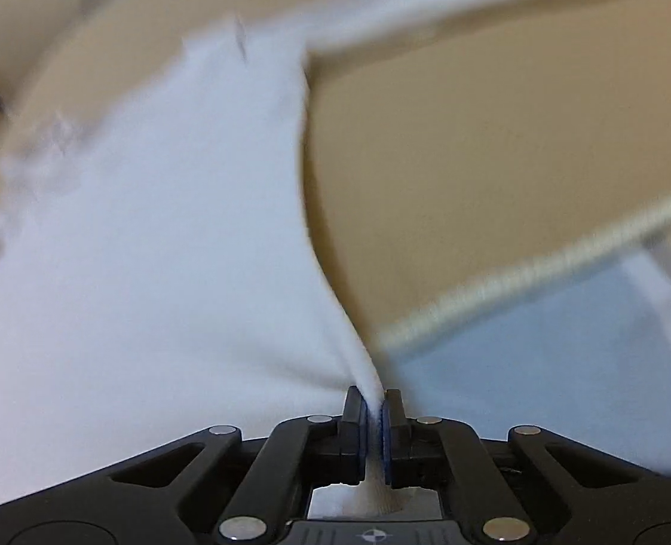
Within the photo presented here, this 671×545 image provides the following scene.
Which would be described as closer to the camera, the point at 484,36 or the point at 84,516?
the point at 84,516

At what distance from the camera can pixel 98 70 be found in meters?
0.680

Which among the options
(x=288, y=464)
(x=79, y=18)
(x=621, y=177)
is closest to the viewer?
(x=288, y=464)

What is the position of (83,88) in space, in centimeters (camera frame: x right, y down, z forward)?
(-45.5, -32.7, 65.8)

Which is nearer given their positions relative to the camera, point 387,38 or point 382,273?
point 382,273

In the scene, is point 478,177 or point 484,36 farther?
point 484,36

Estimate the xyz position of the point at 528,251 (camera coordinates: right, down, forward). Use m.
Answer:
(0.086, -0.010, 0.189)

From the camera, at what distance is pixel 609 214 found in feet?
0.595

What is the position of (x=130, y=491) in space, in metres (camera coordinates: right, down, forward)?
(-0.036, 0.036, 0.064)

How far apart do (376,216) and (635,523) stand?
7.71 inches

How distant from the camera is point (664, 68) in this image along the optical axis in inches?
8.12

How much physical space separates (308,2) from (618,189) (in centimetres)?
39.9

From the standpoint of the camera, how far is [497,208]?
0.206 metres

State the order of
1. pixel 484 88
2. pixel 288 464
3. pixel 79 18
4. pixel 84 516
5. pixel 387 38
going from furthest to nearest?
pixel 79 18 → pixel 387 38 → pixel 484 88 → pixel 288 464 → pixel 84 516

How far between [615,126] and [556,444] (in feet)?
0.655

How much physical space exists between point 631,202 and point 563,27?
0.544 ft

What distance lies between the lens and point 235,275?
0.217 meters

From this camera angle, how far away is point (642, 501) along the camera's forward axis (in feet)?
0.172

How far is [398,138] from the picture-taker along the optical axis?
25.4 centimetres

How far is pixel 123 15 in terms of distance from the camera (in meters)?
0.923

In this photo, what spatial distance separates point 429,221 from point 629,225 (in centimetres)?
9.8

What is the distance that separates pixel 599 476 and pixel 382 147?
22.0cm

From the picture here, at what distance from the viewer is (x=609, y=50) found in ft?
0.759
